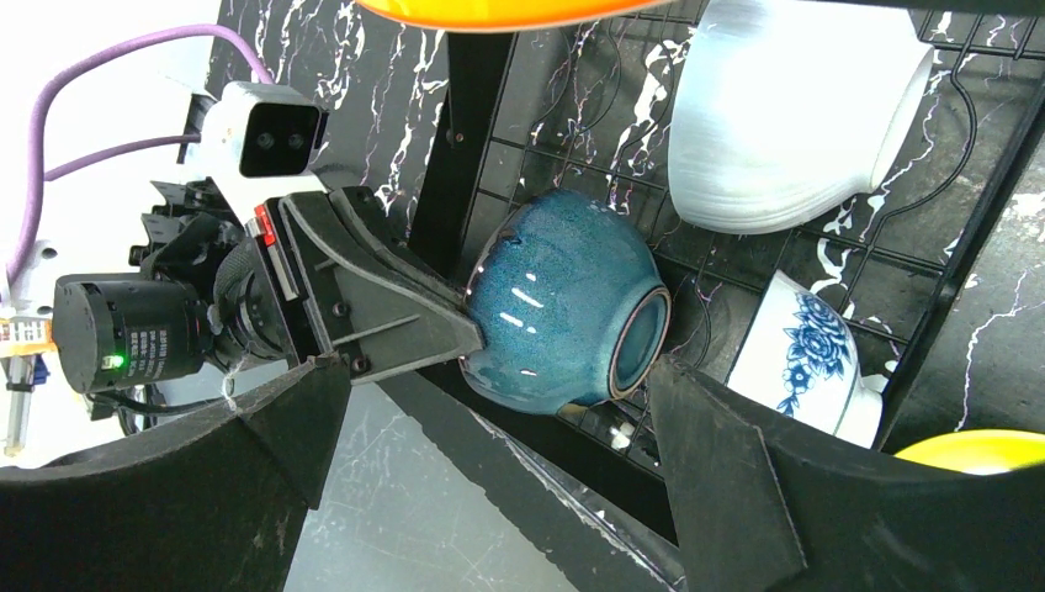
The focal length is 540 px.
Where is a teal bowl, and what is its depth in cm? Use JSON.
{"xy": [567, 301], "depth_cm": 23.9}
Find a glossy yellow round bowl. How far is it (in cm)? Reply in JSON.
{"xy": [977, 450], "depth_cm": 20.9}
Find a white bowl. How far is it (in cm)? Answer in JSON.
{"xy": [804, 80], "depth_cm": 17.8}
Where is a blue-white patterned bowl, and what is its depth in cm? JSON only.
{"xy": [796, 370], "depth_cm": 19.2}
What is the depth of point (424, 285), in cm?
26.2
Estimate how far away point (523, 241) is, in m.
0.245
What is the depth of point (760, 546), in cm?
8.2
